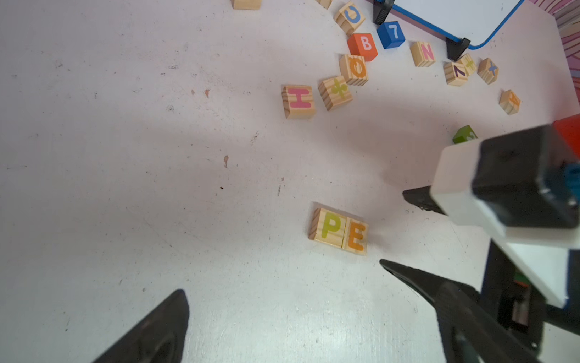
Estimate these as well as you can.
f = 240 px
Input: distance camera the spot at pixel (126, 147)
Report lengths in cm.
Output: The depth is 19.6 centimeters.
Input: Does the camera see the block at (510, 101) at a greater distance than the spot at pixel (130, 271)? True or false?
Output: True
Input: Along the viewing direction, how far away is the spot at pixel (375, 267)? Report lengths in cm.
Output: The depth is 25.6 centimeters.
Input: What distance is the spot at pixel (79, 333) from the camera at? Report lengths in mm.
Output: 170 millimeters, roughly.
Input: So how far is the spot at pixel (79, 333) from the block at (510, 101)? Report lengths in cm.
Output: Best guess: 60.5 centimeters.
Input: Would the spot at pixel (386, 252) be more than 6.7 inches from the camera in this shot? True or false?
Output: True
